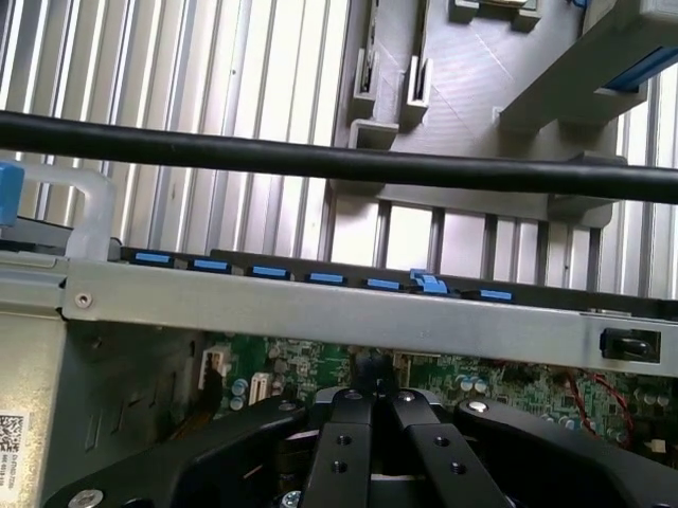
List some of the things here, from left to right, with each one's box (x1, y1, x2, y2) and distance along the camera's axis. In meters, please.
1. green circuit board: [213, 335, 678, 444], 0.272 m
2. gray plastic bracket: [331, 120, 399, 196], 0.267 m
3. gray plastic bracket: [350, 49, 379, 119], 0.281 m
4. gray plastic bracket: [399, 56, 433, 128], 0.282 m
5. gray plastic bracket: [548, 151, 627, 223], 0.298 m
6. red wire: [567, 373, 596, 436], 0.274 m

